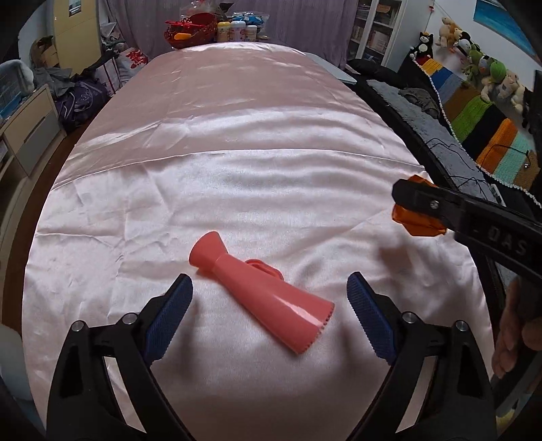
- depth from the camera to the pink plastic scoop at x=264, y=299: 11 centimeters
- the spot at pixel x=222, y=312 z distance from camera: 12 centimeters
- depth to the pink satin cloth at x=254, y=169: 19 centimeters
